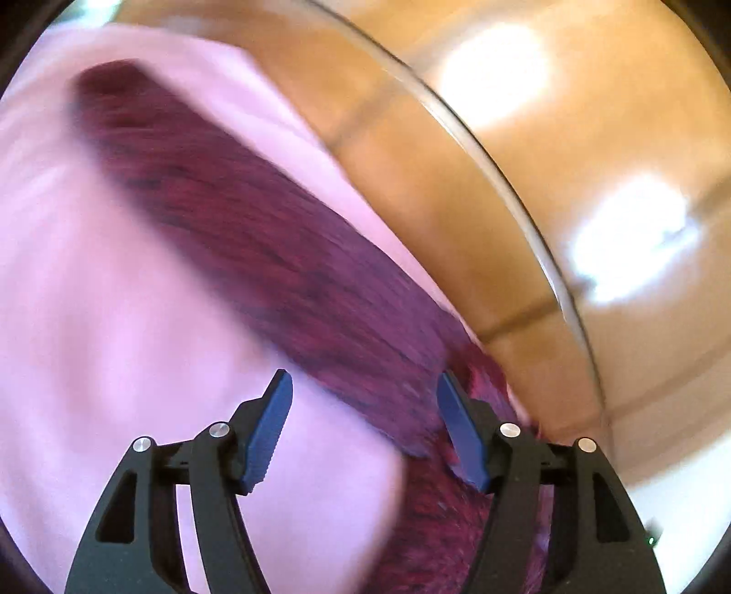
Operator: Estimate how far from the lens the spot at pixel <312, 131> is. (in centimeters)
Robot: The spot at pixel <312, 131> lies at roughly 32.4 cm from the camera.
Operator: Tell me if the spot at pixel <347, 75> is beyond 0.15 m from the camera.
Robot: yes
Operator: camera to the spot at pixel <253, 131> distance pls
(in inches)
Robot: The spot at pixel <253, 131> has a depth from the camera of 9.8 in.
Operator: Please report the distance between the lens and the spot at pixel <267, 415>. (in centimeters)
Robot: The estimated depth of the spot at pixel <267, 415> from the camera is 8.4 cm.
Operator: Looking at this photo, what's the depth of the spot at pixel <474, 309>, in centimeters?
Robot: The range from the camera to the spot at pixel <474, 309> is 39.6 cm.
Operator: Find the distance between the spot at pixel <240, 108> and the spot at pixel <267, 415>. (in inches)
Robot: The distance from the spot at pixel <240, 108> to the spot at pixel <267, 415> is 13.2 in.
